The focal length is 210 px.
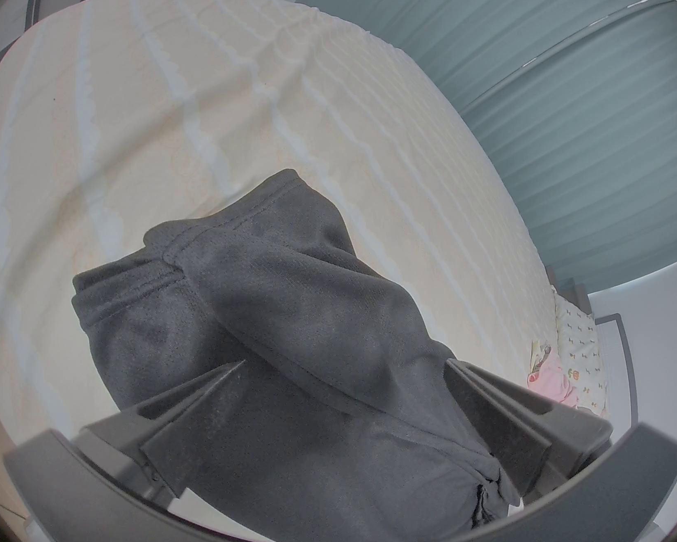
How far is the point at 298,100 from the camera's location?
186mm

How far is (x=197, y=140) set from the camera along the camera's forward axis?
0.119 meters

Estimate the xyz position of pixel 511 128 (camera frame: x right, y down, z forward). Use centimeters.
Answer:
(105.2, -86.0, 89.6)

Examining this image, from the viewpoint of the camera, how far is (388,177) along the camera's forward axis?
0.760ft

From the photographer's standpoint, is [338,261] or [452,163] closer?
[338,261]

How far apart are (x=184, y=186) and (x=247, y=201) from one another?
4.2cm

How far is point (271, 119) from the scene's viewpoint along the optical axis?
160 mm

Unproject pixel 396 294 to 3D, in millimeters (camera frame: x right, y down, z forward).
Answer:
(45, 18, 161)

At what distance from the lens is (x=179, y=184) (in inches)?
4.22

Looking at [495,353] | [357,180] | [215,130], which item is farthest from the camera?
[495,353]

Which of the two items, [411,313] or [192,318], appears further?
[411,313]

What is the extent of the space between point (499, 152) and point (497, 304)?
1304 millimetres

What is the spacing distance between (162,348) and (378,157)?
0.263 meters

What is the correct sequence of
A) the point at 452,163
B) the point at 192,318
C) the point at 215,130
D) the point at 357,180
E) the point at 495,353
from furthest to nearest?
the point at 452,163
the point at 495,353
the point at 357,180
the point at 215,130
the point at 192,318

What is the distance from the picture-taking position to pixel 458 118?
741mm

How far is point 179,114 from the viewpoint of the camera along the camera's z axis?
0.361 feet

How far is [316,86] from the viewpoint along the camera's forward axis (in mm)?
212

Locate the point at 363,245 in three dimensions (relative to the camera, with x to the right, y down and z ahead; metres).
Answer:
(0.021, -0.021, 0.179)

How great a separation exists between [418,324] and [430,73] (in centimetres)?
162.9

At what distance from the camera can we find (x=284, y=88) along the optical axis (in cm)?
17.2

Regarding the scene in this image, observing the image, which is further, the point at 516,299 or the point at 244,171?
the point at 516,299

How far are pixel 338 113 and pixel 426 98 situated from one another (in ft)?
1.818

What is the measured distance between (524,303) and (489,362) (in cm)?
33.7
